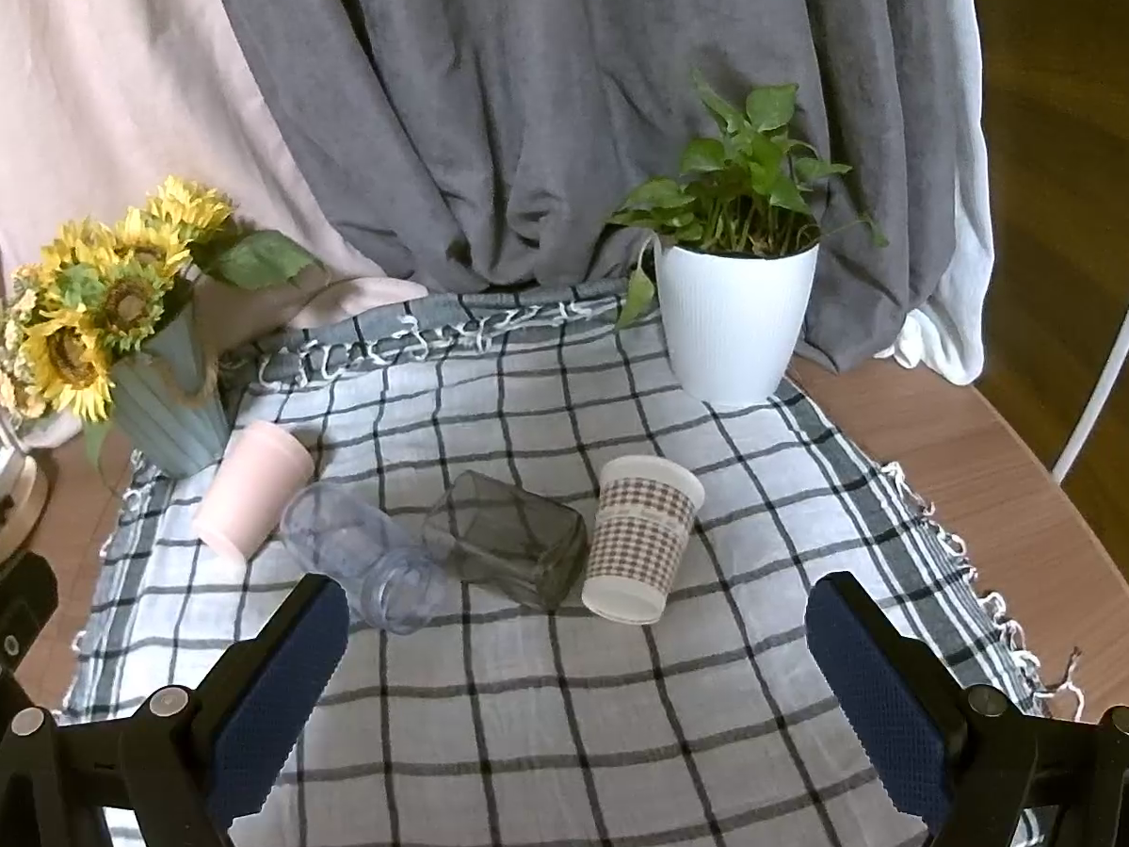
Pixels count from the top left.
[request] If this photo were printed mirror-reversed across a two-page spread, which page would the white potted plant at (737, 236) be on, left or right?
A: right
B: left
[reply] B
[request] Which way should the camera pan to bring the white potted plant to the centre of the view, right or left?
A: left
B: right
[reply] B
